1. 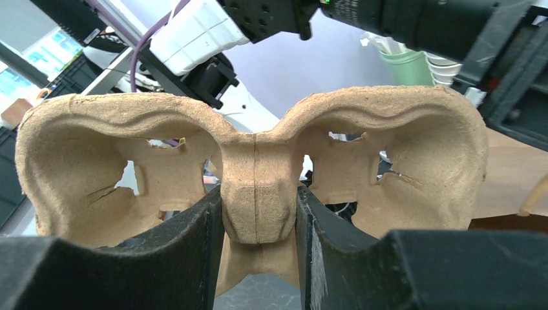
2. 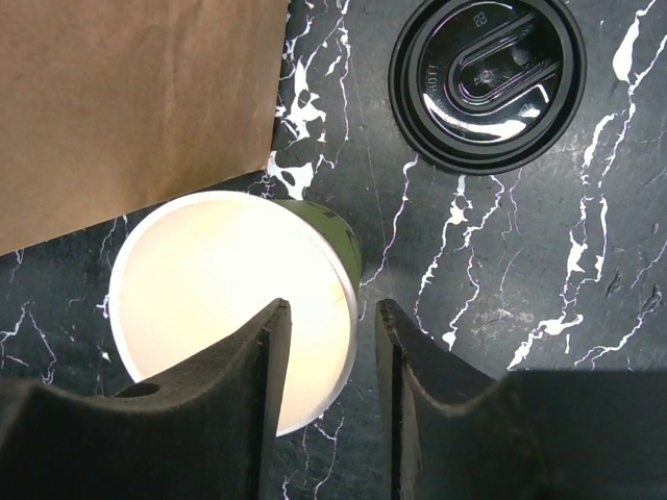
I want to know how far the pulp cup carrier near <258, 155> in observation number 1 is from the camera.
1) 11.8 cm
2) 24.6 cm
1) 11.8 cm

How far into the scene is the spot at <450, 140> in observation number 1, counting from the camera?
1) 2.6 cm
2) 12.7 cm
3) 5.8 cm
2) 12.7 cm

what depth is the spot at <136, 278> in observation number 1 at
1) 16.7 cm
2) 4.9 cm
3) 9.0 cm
2) 4.9 cm

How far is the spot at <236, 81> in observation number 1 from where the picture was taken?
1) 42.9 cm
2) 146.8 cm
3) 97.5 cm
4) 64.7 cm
1) 42.9 cm

